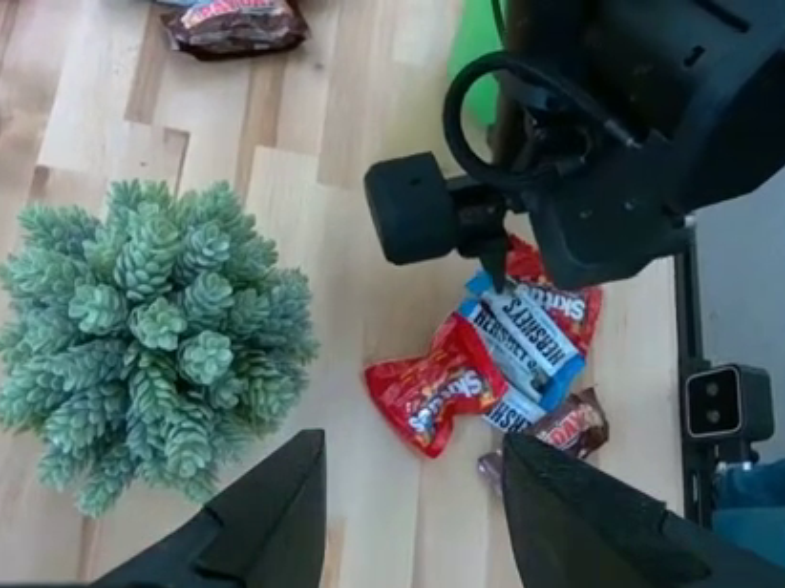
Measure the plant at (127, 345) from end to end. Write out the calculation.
True size ≈ 13.4 cm
Edge pixels: (3, 363), (309, 320)
Apparent size = √((309 − 3)² + (363 − 320)²) = 309 px
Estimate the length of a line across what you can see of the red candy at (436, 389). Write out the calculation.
True size ≈ 7.3 cm
Edge pixels: (389, 420), (489, 357)
Apparent size = √((489 − 389)² + (420 − 357)²) = 118 px
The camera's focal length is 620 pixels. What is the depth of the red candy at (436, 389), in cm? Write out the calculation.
Distance from the camera = focal length × true size ÷ apparent size = 620 × 7.3 ÷ 118 = 38.4 cm
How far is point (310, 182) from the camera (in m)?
0.422
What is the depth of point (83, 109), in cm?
40.2
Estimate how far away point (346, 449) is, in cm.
38.2
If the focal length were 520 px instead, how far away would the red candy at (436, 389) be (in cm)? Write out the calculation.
Distance from the camera = focal length × true size ÷ apparent size = 520 × 7.3 ÷ 118 = 32.2 cm
